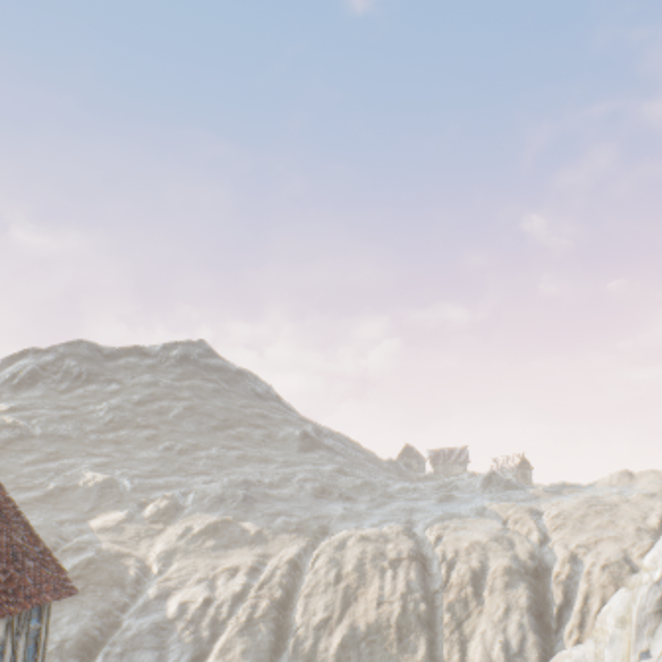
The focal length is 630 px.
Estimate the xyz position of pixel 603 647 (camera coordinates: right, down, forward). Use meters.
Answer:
(13.22, 15.03, 31.41)

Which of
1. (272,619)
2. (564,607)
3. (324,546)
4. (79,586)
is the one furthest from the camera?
(324,546)

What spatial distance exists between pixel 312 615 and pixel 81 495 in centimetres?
3391

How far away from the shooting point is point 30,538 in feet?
50.5

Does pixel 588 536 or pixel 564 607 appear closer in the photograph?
pixel 564 607

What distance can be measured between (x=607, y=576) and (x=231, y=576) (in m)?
25.6

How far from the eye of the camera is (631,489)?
6184 centimetres

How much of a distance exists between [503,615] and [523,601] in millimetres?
1796

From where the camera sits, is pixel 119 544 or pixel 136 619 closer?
pixel 136 619

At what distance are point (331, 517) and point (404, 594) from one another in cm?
2083

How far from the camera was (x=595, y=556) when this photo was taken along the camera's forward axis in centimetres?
4249

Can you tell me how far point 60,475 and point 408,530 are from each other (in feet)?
131

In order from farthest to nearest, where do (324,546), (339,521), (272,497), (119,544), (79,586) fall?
(272,497) → (339,521) → (119,544) → (324,546) → (79,586)

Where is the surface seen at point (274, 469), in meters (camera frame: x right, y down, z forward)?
(-6.71, 17.01, 81.56)

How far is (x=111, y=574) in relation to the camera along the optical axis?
158 ft

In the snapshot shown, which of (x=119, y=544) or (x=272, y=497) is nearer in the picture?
(x=119, y=544)

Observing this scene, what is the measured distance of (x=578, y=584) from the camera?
1590 inches

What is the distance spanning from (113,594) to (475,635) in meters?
24.3

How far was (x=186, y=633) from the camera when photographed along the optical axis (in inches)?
1589

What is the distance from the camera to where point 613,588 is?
124ft

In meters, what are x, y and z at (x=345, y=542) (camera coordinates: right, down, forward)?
(1.35, 16.21, 50.96)

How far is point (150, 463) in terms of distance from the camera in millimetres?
80109

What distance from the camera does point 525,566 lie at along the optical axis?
1757 inches
